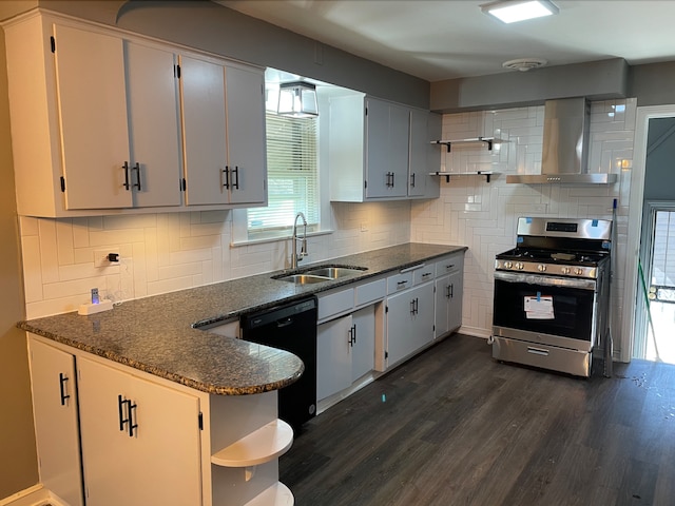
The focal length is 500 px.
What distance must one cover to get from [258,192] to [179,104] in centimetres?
71

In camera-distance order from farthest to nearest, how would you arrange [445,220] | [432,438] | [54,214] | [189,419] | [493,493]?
[445,220] > [432,438] > [493,493] > [54,214] > [189,419]

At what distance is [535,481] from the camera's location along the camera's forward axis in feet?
8.86

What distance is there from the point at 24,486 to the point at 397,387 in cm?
245

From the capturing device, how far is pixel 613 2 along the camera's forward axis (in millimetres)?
2688

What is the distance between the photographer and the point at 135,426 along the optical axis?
2.00 metres

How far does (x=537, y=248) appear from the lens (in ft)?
15.3

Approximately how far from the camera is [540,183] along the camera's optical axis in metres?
4.45

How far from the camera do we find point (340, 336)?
3.44 meters

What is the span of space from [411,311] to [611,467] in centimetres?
182

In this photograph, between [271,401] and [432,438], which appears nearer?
[271,401]

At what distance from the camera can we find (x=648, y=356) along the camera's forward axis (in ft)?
15.7

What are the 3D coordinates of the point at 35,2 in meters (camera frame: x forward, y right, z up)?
(2.05, -1.23, 1.02)

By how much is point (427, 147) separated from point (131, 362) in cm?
377

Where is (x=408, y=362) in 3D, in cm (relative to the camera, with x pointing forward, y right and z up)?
(442, 62, -96)

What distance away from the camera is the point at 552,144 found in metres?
4.32

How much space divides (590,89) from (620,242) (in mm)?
1353

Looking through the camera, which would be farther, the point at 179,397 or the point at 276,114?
the point at 276,114

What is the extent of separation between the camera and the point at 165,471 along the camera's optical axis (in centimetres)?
192

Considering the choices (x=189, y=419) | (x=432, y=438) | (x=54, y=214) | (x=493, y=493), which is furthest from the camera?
(x=432, y=438)

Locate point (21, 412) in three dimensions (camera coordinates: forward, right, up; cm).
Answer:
(245, -154, -78)

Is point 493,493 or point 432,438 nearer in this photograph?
point 493,493

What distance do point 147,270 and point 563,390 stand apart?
314 centimetres
